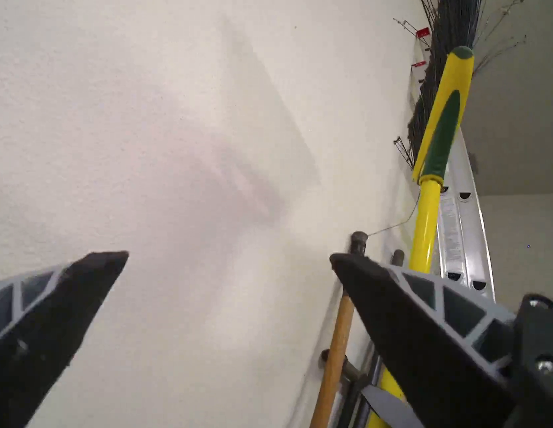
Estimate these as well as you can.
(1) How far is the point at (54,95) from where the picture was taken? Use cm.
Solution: 29.4
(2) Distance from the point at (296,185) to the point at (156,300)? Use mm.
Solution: 372
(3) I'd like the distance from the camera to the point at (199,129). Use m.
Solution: 0.463
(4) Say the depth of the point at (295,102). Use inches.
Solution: 26.4
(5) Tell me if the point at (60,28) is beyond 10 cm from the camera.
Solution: Yep
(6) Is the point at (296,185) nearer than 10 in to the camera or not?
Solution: Nope
